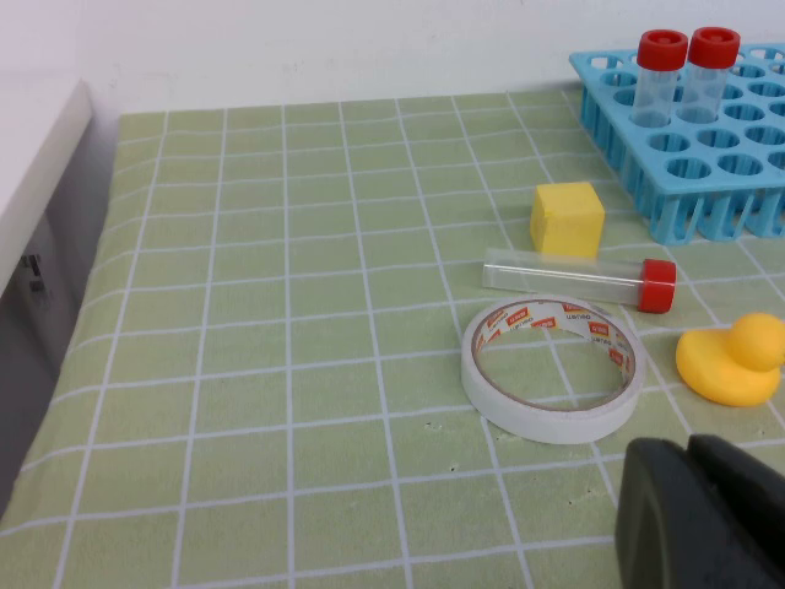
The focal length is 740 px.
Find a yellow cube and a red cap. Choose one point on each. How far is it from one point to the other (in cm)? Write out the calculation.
Yellow cube: pixel (564, 220), depth ≈ 45.4 cm
Red cap: pixel (659, 286), depth ≈ 42.2 cm
Gap in the image plane ≈ 6.1 cm
Depth gap = 45.4 − 42.2 = 3.2 cm
Distance = √(gap in the image plane² + depth gap²) = √(6.1² + 3.2²) = 6.9 cm
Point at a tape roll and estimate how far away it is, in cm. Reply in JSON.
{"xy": [555, 369], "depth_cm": 40.0}
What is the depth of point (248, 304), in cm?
44.7
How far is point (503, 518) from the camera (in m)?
0.33
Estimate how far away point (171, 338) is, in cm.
42.5
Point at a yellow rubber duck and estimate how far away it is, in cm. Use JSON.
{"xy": [735, 356], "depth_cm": 37.0}
